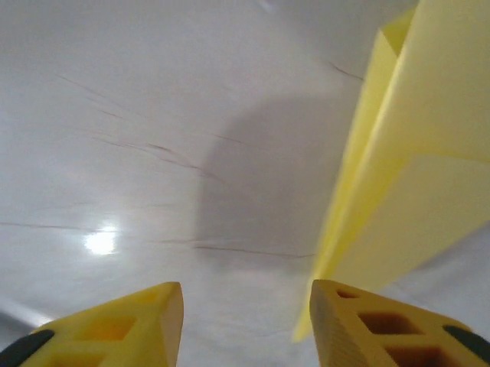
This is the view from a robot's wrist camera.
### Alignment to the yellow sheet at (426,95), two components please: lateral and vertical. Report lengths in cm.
right: 7.4 and up: 5.1

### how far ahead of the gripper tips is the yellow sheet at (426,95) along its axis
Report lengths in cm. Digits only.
5.9

